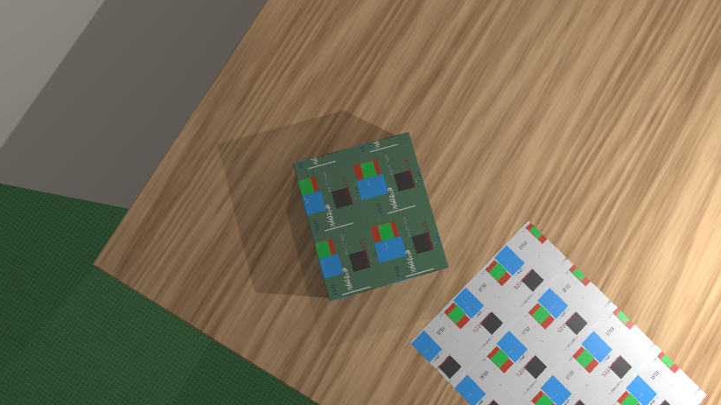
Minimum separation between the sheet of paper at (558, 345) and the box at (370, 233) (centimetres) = 4
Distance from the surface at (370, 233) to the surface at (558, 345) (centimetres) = 27
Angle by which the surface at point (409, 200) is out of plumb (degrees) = 90
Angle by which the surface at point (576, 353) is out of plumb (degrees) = 90
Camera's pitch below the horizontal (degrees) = 84
